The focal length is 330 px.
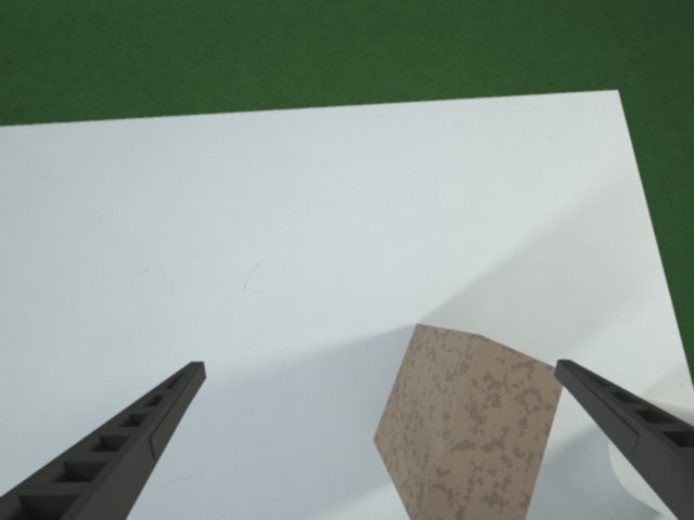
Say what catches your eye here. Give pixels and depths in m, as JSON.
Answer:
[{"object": "box", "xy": [466, 427], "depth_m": 0.135}]

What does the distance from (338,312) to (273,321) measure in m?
0.044

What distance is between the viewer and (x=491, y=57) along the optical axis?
1.342m

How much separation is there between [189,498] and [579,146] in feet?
1.221

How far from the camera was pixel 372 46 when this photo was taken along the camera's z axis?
1288 mm

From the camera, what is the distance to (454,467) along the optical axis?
0.132m

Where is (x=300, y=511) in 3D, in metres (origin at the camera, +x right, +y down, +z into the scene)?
(-0.029, 0.157, 0.203)

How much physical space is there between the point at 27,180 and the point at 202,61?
124.4 cm

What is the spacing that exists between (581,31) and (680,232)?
37.08 inches

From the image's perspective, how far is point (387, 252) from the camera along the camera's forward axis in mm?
232

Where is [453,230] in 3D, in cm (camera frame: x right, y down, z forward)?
(7.8, -2.2, 24.0)

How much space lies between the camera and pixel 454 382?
0.145 metres

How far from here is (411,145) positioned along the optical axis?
245 mm

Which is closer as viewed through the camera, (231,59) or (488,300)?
(488,300)

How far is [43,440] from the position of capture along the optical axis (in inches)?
7.60

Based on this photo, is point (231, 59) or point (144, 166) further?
point (231, 59)

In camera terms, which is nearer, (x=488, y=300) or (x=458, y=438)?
(x=458, y=438)

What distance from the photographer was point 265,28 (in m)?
1.247
